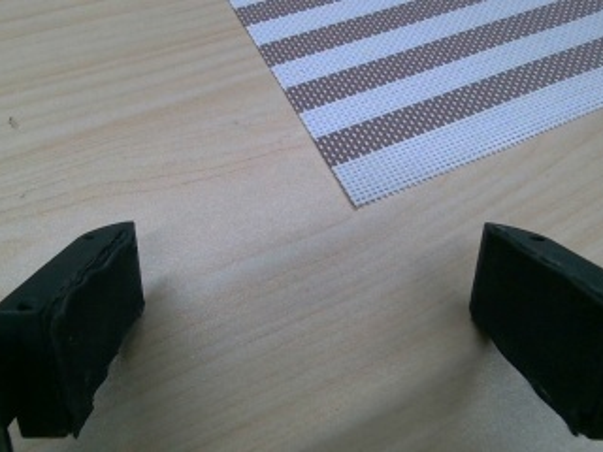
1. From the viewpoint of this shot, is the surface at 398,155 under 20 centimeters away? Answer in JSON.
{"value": true}
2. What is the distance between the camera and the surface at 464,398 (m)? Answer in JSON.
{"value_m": 0.096}
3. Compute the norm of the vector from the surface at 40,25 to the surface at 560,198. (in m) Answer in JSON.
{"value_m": 0.186}
